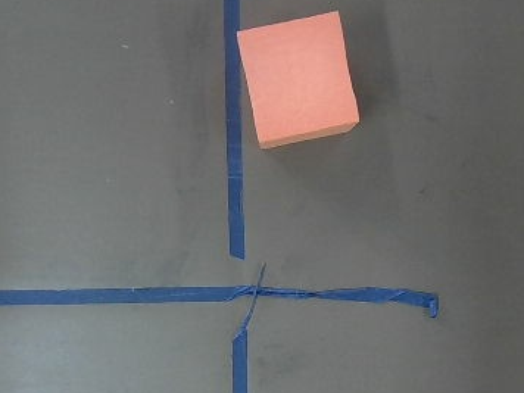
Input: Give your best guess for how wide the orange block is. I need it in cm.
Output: 5.9 cm.
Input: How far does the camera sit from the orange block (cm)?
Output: 39.0 cm.
